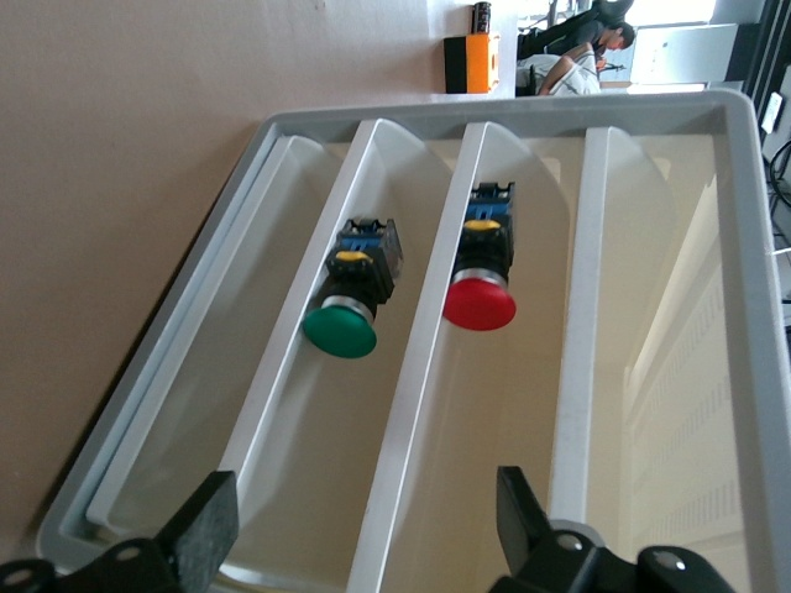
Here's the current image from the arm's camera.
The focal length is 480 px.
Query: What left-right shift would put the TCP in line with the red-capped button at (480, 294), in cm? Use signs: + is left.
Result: -5
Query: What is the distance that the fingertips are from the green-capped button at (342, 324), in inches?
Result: 3
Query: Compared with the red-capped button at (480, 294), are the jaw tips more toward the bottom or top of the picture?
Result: bottom
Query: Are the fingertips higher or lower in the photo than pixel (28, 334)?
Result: lower
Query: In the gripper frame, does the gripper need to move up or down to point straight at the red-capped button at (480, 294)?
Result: up
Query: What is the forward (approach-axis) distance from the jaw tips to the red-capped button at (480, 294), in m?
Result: 0.05
